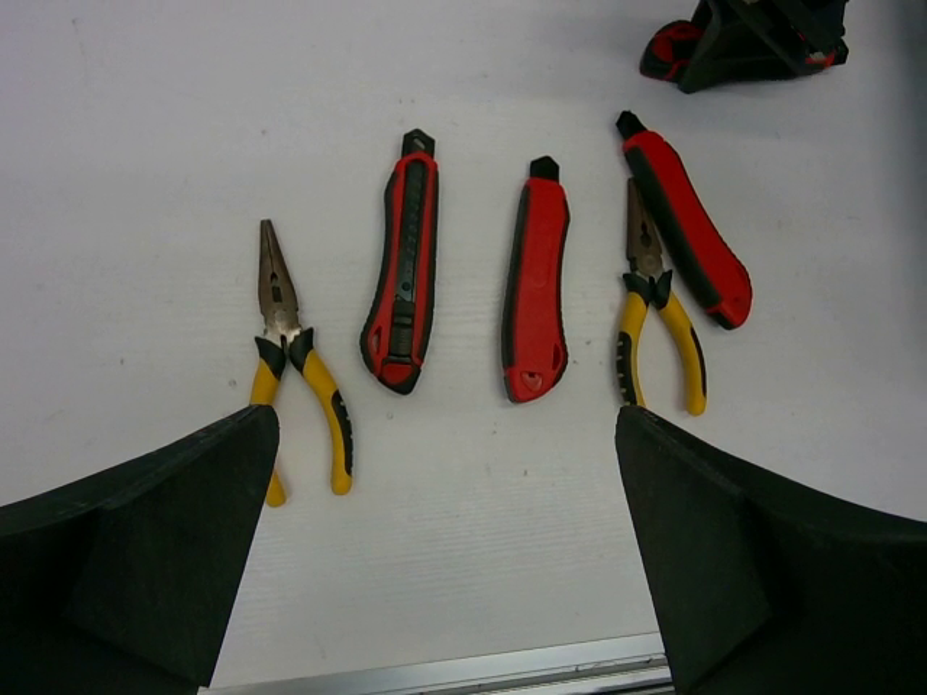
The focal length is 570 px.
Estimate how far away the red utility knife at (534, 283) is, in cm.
36.5
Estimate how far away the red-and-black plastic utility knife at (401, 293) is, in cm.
34.1
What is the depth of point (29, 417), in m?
0.30
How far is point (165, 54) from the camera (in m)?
0.33
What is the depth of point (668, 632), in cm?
11.3
